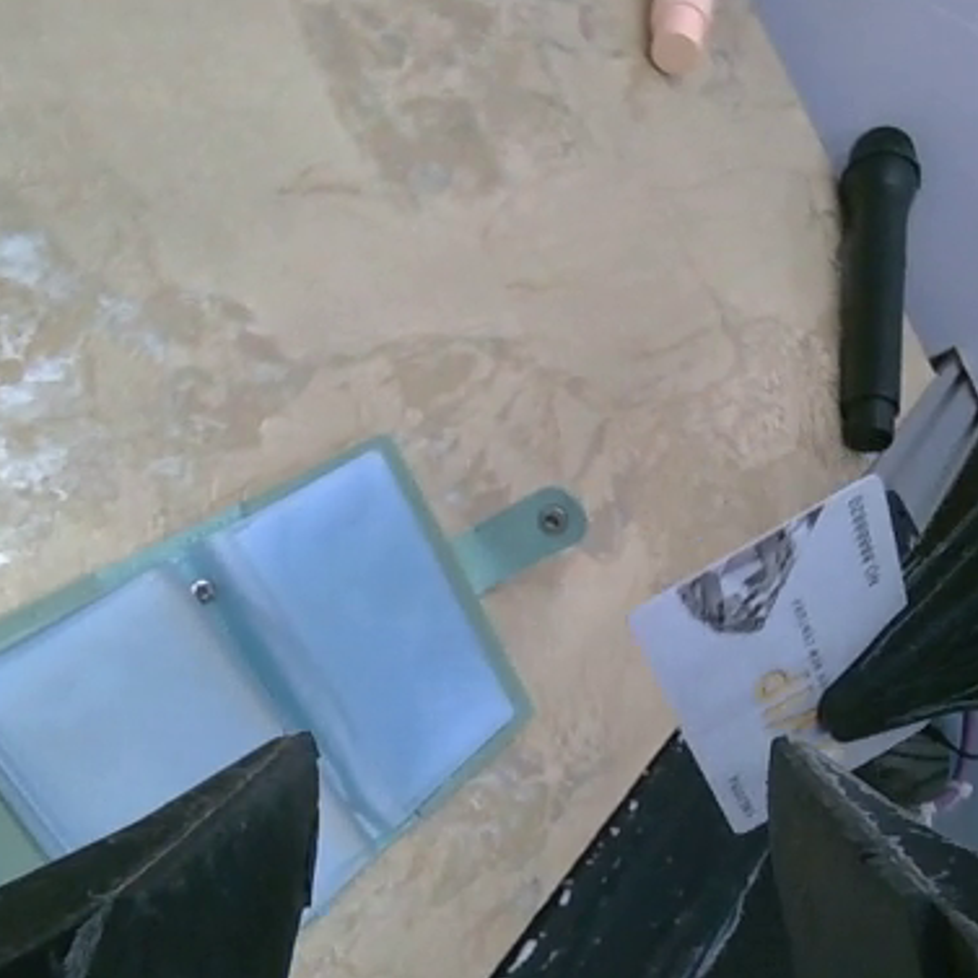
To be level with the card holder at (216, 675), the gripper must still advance seventy-six millimetres.
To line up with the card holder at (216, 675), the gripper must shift left.
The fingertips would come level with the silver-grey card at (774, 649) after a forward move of forty-four millimetres.
